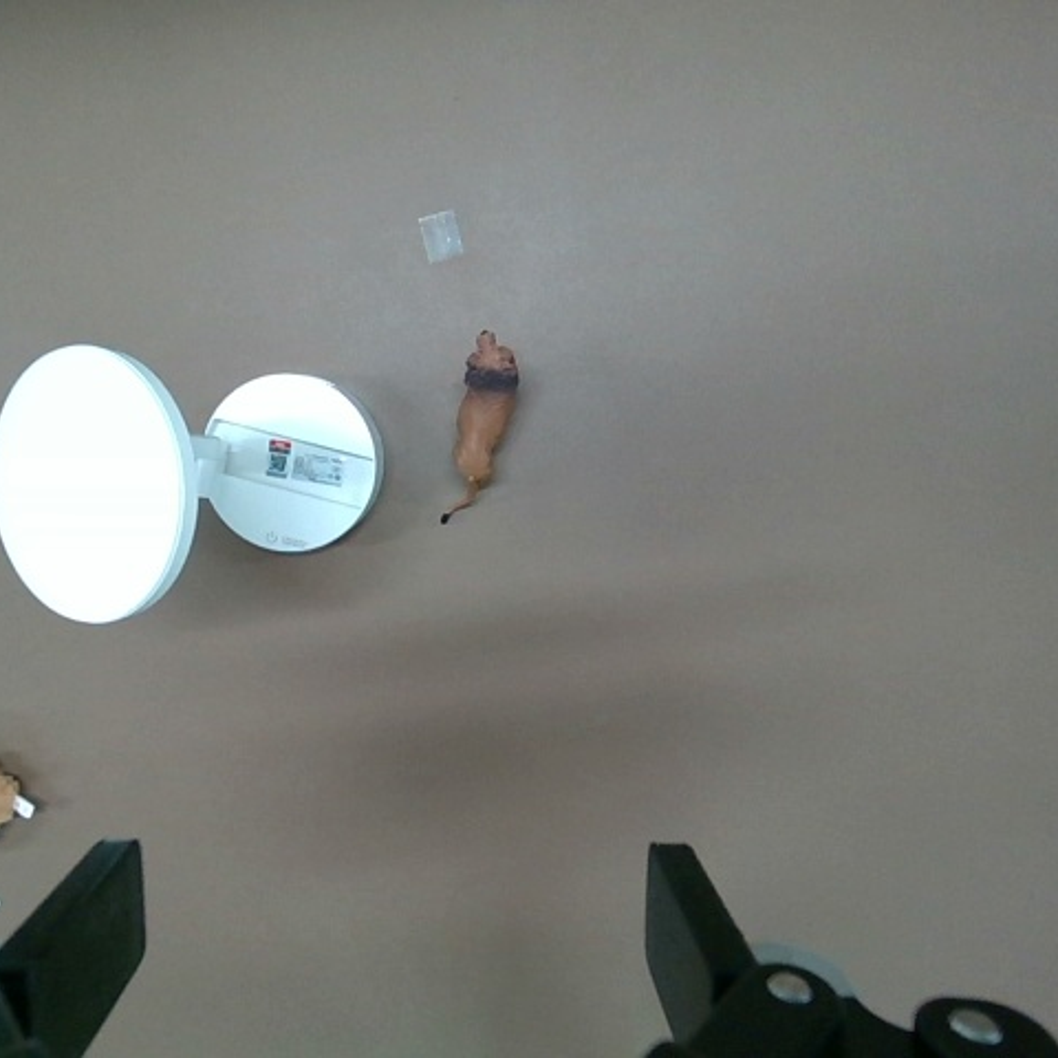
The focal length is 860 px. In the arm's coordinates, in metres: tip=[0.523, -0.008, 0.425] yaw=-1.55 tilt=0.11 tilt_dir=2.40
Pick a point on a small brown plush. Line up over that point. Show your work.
Small brown plush: at (492, 369)
Spot straight below the gripper: (485, 523)
Error right in the image ~ 0.008 m
Error up in the image ~ 0.102 m
Image right, in the arm's axes = (cos(yaw), sin(yaw)) = (cos(-1.55), sin(-1.55)) = (0.021, -1.000)
Image up, in the arm's axes = (-sin(yaw), cos(yaw)) = (1.000, 0.021)
Move = error right * image right + error up * image up = 0.008 * (0.021, -1.000) + 0.102 * (1.000, 0.021) = (0.102, -0.006) m
Goal = tip + move = (0.523, -0.008) + (0.102, -0.006) = (0.625, -0.014) m
Length of the move = sqrt(0.102**2 + (-0.006)**2) = 0.102 m
Already lined up (within 0.02 m)? 0.102 >= 0.02, so no
